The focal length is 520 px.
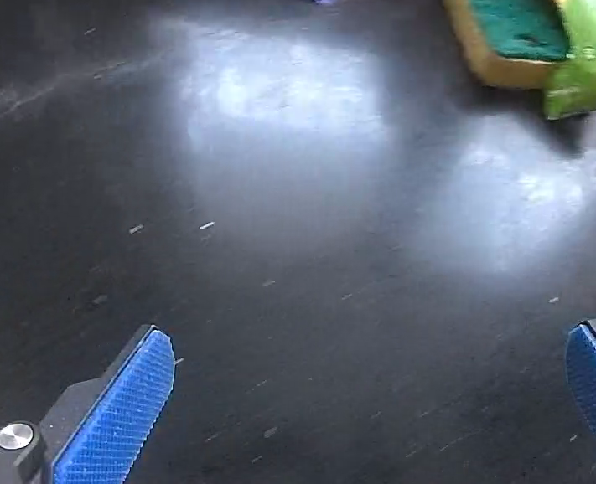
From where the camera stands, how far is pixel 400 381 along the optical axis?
0.733 ft

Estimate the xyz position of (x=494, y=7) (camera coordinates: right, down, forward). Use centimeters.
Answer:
(12.0, -14.5, 28.0)

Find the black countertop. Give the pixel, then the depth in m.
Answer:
(363, 230), 0.251 m

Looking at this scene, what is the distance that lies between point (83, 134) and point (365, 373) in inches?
7.55

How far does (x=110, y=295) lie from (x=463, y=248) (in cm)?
17.4

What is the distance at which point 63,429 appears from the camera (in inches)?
3.24

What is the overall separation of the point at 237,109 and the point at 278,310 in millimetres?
113

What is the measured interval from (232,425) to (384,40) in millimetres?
238

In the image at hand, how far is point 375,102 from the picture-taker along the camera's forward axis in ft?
0.921

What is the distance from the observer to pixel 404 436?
21.4 centimetres

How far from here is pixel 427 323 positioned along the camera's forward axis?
9.22 inches

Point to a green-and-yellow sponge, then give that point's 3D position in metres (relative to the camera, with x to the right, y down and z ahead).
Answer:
(501, 21), at (0.123, -0.134, 0.276)

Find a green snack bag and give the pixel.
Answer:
(585, 25)

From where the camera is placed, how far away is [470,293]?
0.241 m

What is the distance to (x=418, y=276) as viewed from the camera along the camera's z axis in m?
0.243

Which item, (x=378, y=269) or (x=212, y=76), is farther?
(x=212, y=76)

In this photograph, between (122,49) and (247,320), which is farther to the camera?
(122,49)

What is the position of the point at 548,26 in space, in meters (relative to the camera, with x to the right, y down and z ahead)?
(0.157, -0.136, 0.277)

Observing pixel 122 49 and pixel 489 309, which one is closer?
pixel 489 309

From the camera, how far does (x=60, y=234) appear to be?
9.47 inches
